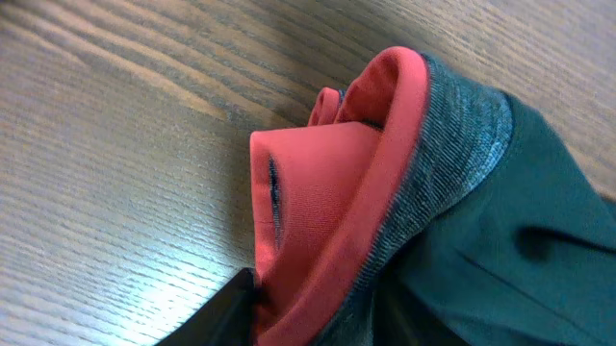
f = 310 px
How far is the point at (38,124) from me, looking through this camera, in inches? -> 6.0
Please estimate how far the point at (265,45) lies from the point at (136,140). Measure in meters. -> 0.087
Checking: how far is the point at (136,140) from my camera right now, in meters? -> 0.161
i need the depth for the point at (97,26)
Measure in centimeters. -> 16.1
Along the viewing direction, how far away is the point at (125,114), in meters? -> 0.160
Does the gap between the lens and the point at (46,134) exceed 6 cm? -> yes
